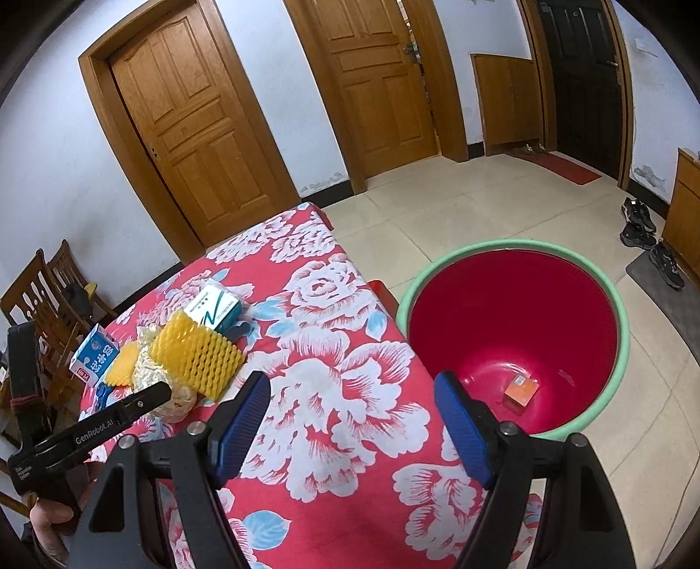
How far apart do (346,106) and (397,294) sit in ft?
4.724

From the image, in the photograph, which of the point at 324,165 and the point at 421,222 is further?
the point at 324,165

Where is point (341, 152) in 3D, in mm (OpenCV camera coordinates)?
(-64, -984, 1546)

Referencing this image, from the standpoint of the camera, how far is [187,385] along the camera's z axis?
0.208 metres

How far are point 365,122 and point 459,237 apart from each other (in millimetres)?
1190

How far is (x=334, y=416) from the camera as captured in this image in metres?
0.183

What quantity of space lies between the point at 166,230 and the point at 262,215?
2.420 feet

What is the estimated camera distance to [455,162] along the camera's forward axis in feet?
5.836

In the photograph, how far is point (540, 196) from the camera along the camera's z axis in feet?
3.964

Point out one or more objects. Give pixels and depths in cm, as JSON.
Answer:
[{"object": "red bin", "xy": [516, 333], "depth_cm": 36.9}, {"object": "orange box", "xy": [521, 392], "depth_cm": 33.8}]

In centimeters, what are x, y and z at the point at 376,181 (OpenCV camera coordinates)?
(19.3, -91.5, 184.8)

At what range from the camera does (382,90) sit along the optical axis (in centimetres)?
150.0

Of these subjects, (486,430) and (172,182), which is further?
(172,182)

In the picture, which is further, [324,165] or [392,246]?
[324,165]

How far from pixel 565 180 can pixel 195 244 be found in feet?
9.133

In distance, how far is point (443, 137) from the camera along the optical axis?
5.847 ft

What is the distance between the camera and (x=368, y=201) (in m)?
1.652

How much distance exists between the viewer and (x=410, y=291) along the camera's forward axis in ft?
0.929
